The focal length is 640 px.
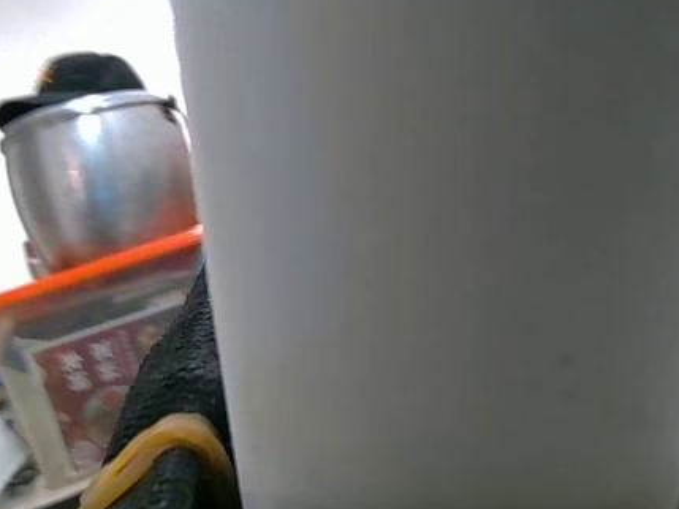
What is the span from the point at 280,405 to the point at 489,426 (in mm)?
20

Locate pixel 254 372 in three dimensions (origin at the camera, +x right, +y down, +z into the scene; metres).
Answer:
(-0.008, 0.011, 0.063)

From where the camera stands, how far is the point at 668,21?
3.9cm

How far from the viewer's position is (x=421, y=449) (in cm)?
5.9

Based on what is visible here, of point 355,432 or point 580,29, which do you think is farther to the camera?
point 355,432

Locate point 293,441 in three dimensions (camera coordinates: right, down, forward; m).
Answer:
(-0.004, 0.018, 0.064)

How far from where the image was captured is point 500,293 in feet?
0.159

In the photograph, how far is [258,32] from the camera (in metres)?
0.046

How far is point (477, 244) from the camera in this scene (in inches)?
1.83

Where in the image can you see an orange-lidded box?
[75,375]

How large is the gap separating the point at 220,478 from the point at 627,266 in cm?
4.4

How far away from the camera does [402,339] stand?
0.052 meters

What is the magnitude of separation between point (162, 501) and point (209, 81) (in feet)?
0.137

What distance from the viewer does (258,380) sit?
2.48 inches

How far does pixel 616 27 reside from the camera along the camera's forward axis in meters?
0.039
